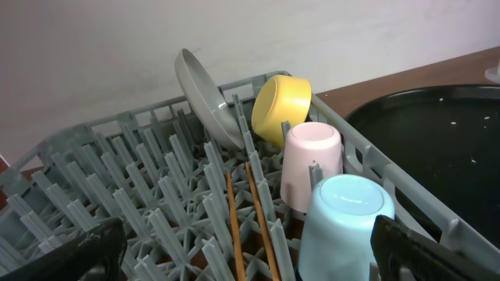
How far is the cup @ (313, 145) laterally from where the fingertips are?
6.3 centimetres to the right
camera to the yellow bowl @ (283, 97) distance pls
about 35.4 centimetres
Measure the gap from the fingertips to the black tray @ (431, 125).
about 43.2 centimetres
